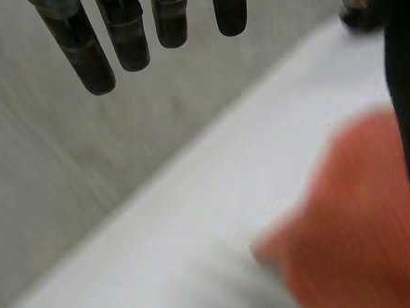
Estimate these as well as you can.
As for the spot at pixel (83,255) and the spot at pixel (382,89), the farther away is the spot at pixel (83,255).
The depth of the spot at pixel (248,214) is 37.0cm.
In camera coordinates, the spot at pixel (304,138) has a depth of 43.5cm.
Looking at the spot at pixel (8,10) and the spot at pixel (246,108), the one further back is the spot at pixel (246,108).
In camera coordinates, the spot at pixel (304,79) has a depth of 62.1cm.
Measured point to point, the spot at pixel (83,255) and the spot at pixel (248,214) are 32.4cm apart.
